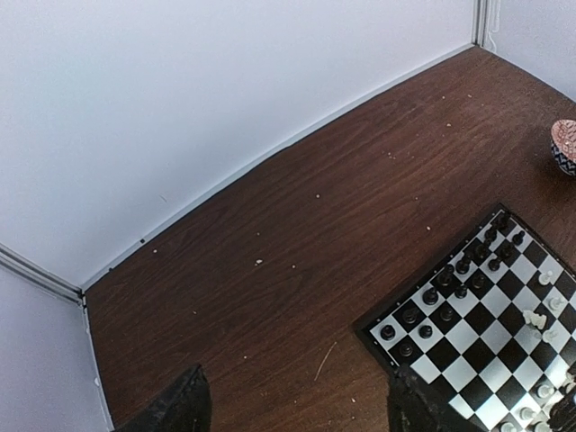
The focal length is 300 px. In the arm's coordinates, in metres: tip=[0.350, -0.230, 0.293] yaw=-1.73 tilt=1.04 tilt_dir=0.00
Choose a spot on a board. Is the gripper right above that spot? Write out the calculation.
Board: pixel (487, 360)
Spot straight below the gripper: (359, 395)
Gap right in the picture ≈ 0.156 m
Gap up in the picture ≈ 0.019 m
Picture right, in the arm's axes = (cos(yaw), sin(yaw)) = (cos(-1.73), sin(-1.73)) = (-0.159, -0.987)
Picture up, in the arm's axes = (-sin(yaw), cos(yaw)) = (0.987, -0.159)
Move = gap right × picture right + gap up × picture up = 0.156 × (-0.159, -0.987) + 0.019 × (0.987, -0.159) = (-0.006, -0.157) m
Target = tip + move = (0.350, -0.230) + (-0.006, -0.157) = (0.344, -0.387) m
Length of the move = √((-0.006)² + (-0.157)²) = 0.157 m
Lined up (within 0.02 m)? 0.157 ≥ 0.02, so no
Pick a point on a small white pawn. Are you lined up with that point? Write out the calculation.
Small white pawn: pixel (544, 278)
Spot straight below the gripper: (359, 395)
Gap right in the picture ≈ 0.260 m
Gap up in the picture ≈ 0.102 m
Picture right, in the arm's axes = (cos(yaw), sin(yaw)) = (cos(-1.73), sin(-1.73)) = (-0.159, -0.987)
Picture up, in the arm's axes = (-sin(yaw), cos(yaw)) = (0.987, -0.159)
Move = gap right × picture right + gap up × picture up = 0.260 × (-0.159, -0.987) + 0.102 × (0.987, -0.159) = (0.059, -0.273) m
Target = tip + move = (0.350, -0.230) + (0.059, -0.273) = (0.409, -0.503) m
Length of the move = √(0.059² + (-0.273)²) = 0.279 m
Lined up (within 0.02 m)? 0.279 ≥ 0.02, so no
